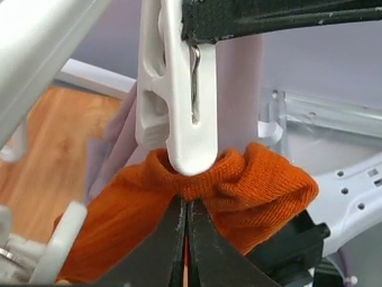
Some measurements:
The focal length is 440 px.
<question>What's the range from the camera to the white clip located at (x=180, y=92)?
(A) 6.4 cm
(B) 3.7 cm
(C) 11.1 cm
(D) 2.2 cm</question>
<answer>(C) 11.1 cm</answer>
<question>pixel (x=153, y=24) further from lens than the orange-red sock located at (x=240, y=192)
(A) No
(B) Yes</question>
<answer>(A) No</answer>
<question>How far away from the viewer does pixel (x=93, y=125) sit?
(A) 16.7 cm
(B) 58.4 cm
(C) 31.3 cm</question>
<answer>(B) 58.4 cm</answer>
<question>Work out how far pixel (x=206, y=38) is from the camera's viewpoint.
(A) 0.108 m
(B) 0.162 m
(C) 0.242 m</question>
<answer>(A) 0.108 m</answer>
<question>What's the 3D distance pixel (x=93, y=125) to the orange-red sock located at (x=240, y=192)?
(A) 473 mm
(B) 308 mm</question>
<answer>(A) 473 mm</answer>
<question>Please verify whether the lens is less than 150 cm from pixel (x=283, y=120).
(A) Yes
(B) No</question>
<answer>(A) Yes</answer>
